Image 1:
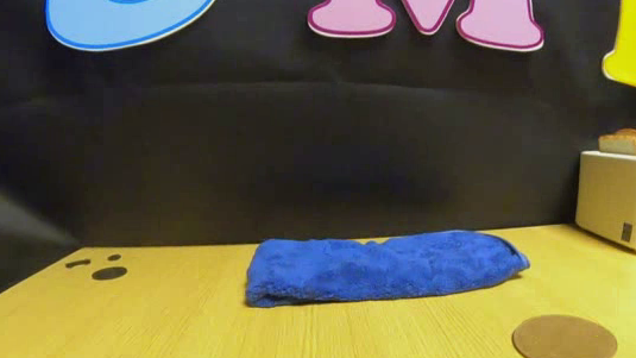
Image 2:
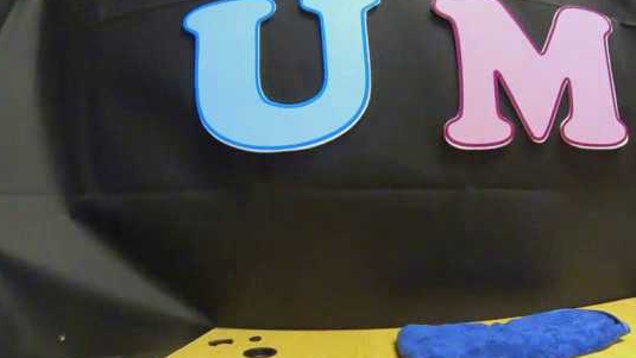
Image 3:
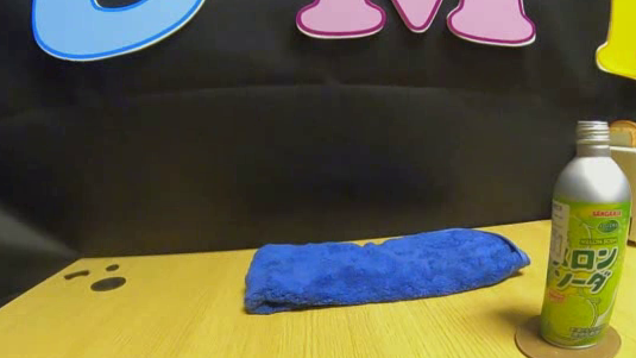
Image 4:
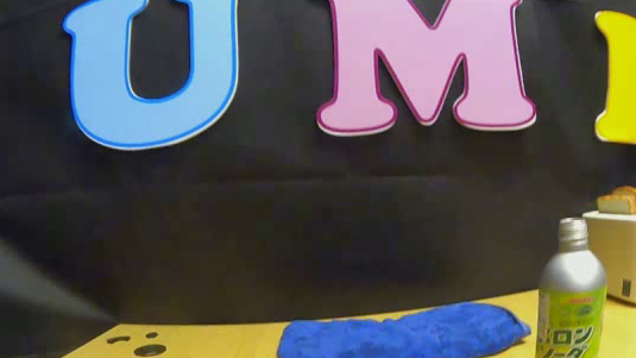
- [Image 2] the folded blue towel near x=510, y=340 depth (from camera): 17 in
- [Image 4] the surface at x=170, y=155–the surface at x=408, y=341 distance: 18 in
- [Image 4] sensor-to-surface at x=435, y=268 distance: 24 in
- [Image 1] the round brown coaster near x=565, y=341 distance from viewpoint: 9 in
